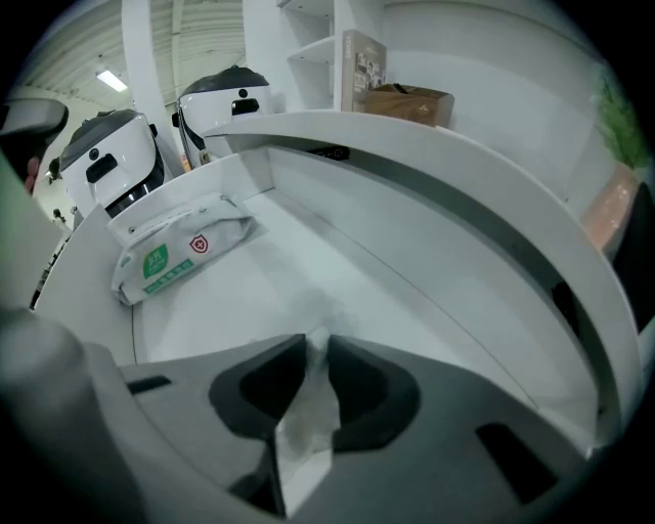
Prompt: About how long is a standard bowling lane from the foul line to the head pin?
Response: About 18 metres (60 feet).

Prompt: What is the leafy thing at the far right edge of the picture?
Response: It is a green plant in a pinkish-brown pot.

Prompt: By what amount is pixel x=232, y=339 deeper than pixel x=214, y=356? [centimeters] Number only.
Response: 5.2

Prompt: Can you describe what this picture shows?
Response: A gripper with dark fingertips reaches over a curved white surface where a white packet with green markings lies, with white-and-black machines and shelves behind it.

